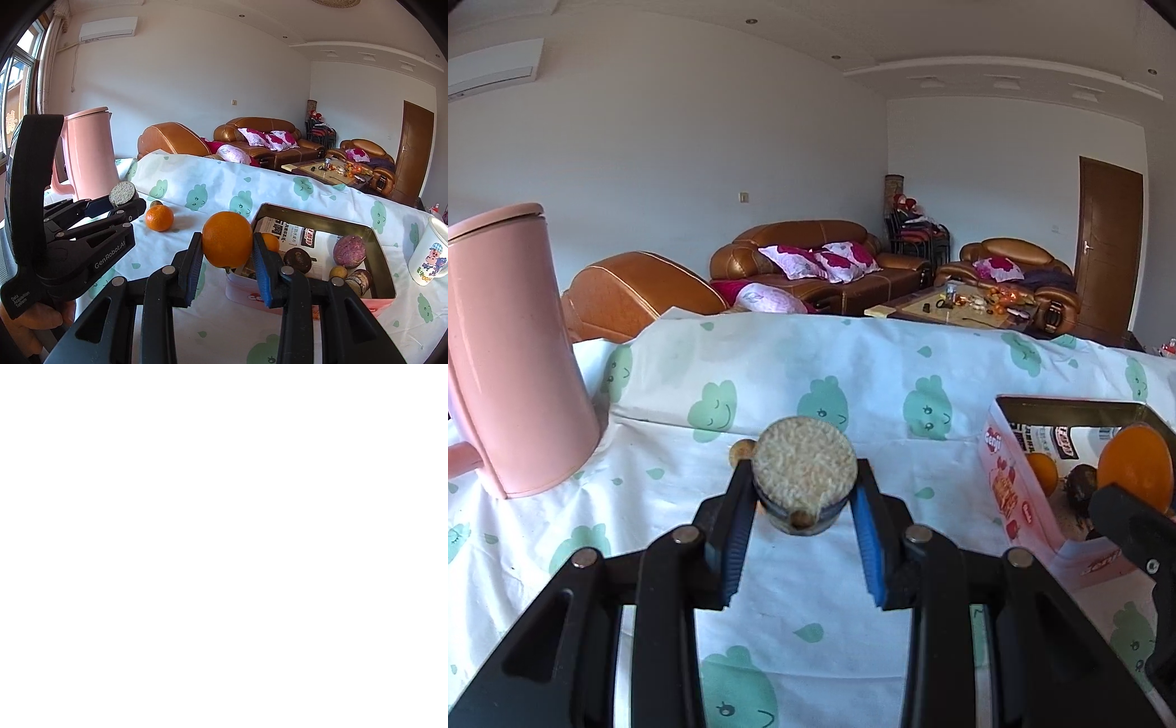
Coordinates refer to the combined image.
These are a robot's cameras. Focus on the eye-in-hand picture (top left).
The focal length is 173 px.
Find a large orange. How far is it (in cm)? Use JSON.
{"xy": [227, 243], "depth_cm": 10.1}
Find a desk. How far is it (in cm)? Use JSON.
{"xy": [224, 330], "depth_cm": 12.7}
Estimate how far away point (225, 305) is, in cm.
15.4
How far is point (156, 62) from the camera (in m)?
1.667
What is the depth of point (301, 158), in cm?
261.7
